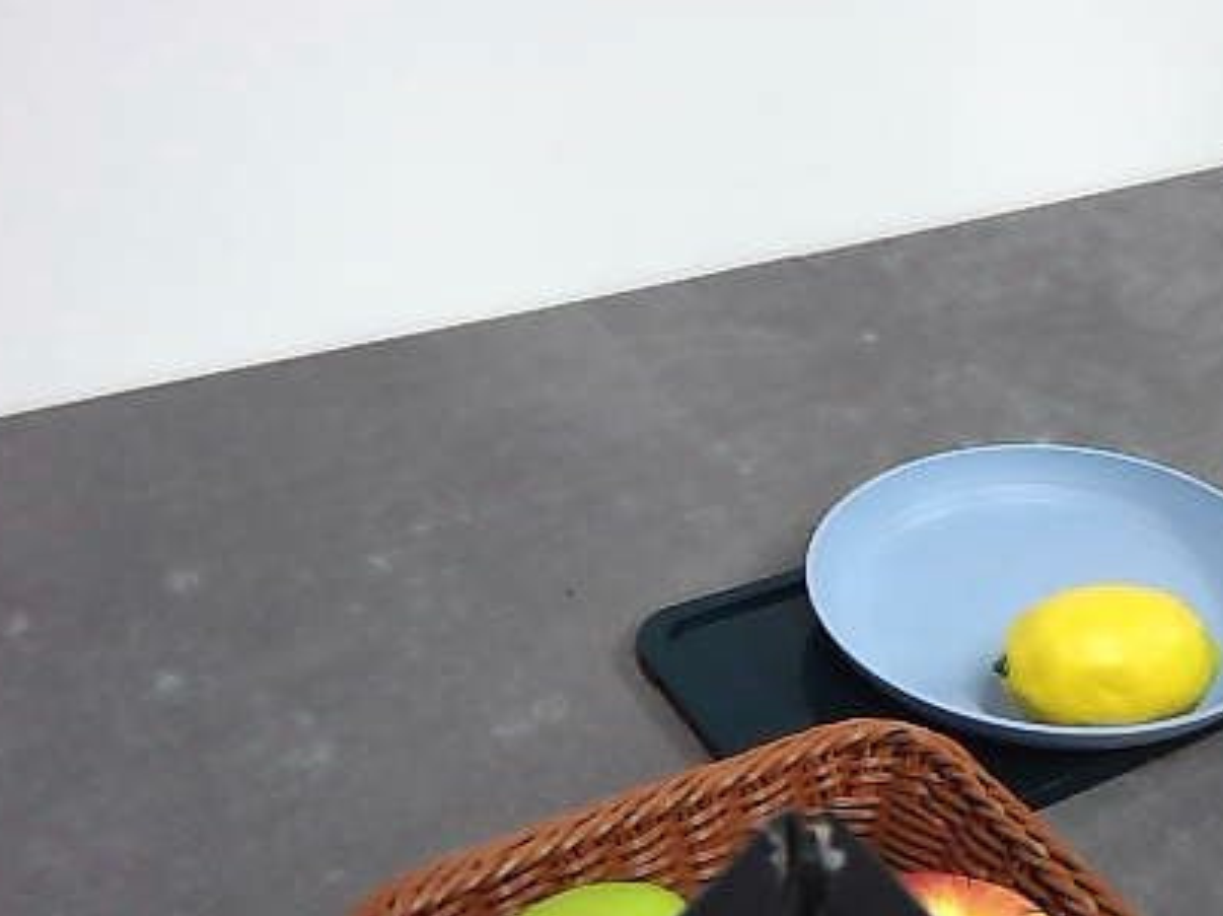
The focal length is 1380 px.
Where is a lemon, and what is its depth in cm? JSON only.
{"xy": [1108, 652], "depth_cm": 48.4}
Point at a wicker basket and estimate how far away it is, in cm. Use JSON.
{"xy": [908, 789], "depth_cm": 43.2}
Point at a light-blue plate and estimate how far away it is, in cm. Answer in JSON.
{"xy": [947, 546], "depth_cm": 62.8}
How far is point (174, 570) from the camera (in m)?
0.608
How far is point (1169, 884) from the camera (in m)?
0.468
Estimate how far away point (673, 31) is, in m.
0.791
